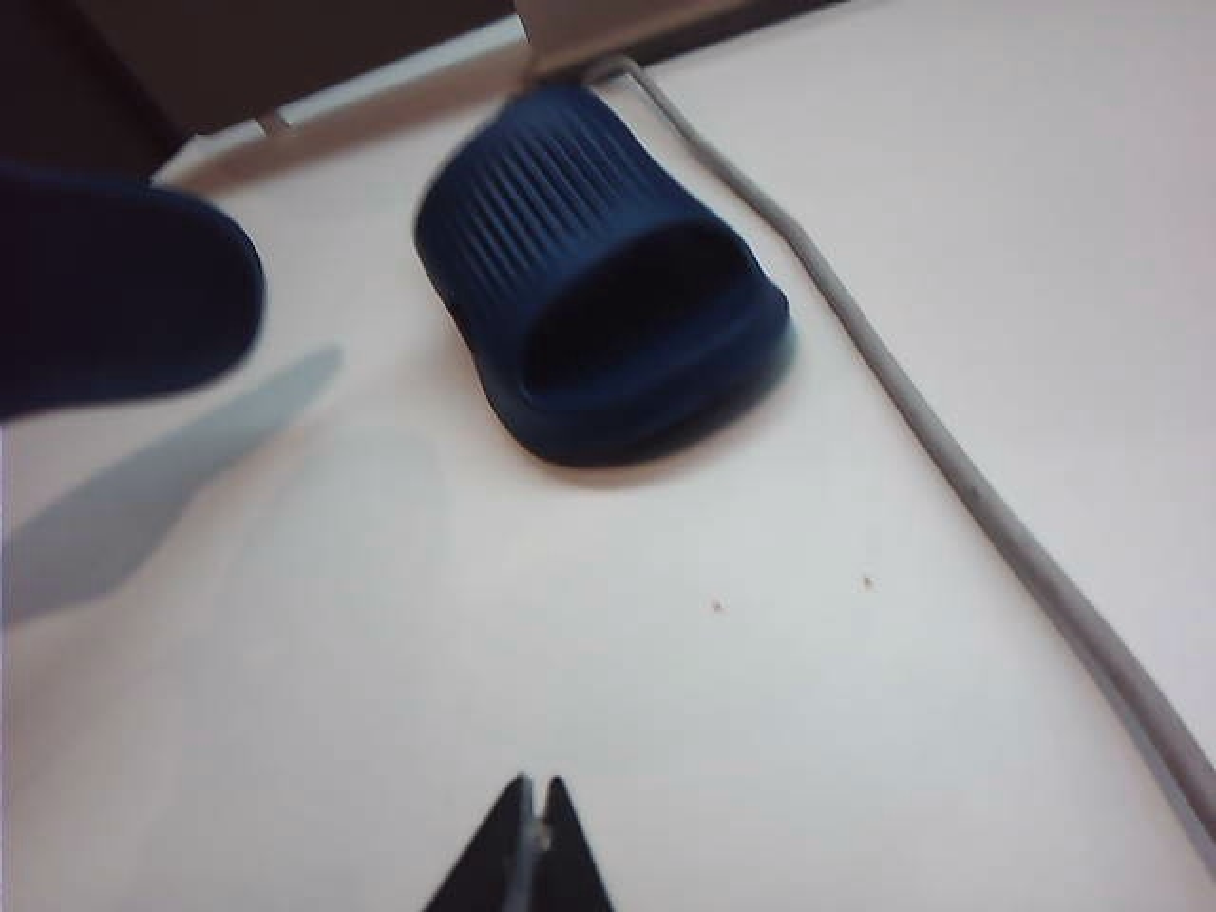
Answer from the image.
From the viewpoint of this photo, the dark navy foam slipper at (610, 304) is 33 cm away.
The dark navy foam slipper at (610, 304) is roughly 10 cm across.
